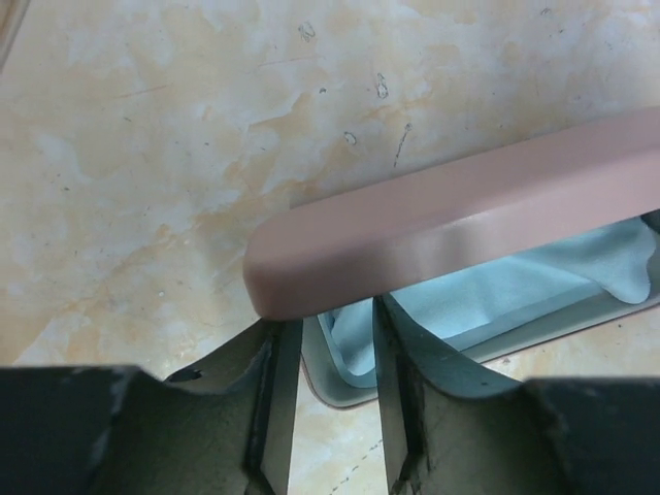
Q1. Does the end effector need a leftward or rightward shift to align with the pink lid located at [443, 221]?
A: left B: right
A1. B

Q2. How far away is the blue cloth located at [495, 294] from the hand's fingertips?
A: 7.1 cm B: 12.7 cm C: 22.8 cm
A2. A

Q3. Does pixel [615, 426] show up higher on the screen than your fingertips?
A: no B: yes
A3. A

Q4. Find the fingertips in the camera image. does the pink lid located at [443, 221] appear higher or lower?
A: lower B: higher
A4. B

